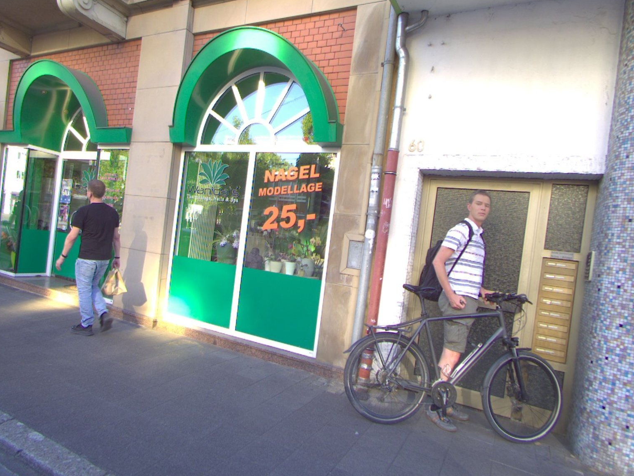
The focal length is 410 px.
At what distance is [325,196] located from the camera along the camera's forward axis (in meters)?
12.3

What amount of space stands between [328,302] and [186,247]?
239cm

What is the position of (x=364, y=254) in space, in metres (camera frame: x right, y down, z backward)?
(0.49, 0.17, -4.26)

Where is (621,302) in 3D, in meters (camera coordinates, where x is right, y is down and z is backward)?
(2.25, 0.46, -3.17)

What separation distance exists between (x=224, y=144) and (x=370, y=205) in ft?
9.84

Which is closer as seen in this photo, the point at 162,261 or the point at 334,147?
the point at 334,147

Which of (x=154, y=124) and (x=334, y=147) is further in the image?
(x=154, y=124)

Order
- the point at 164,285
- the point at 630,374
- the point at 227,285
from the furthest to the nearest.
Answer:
the point at 164,285
the point at 227,285
the point at 630,374

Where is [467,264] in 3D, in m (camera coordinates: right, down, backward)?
(1.30, 0.22, -3.63)

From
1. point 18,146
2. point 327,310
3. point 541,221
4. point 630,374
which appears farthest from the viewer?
point 18,146

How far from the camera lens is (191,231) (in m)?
5.71

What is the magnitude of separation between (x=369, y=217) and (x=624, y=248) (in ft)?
6.77

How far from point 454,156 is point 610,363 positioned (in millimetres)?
2074

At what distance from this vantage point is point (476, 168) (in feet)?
13.1

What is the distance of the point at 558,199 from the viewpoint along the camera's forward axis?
3.92m

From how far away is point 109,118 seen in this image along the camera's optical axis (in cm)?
601

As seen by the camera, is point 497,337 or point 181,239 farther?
point 181,239

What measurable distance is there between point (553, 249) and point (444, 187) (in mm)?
1133

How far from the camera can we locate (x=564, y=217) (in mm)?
3862

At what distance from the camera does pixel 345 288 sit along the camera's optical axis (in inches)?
171

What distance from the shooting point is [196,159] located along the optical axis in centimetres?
568

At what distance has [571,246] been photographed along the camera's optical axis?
3.83 meters

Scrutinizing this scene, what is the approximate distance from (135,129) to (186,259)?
6.41ft
